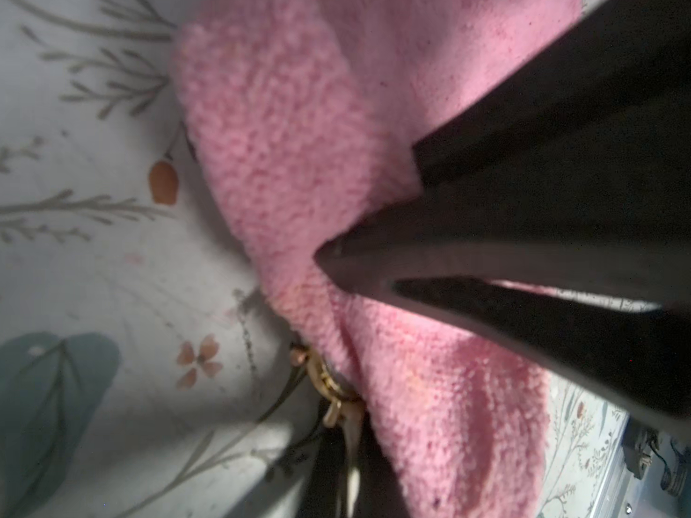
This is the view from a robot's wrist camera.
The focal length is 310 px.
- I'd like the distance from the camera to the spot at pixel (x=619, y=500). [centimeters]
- Its depth is about 32.0cm.
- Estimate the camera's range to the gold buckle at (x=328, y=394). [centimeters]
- About 9.1cm.
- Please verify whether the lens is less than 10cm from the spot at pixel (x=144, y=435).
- Yes
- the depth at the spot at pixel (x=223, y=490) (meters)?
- Roughly 0.081m from the viewpoint.
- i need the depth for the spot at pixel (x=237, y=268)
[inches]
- Depth: 3.0in.
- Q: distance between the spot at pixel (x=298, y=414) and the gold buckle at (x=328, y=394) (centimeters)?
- Just about 1.0cm.
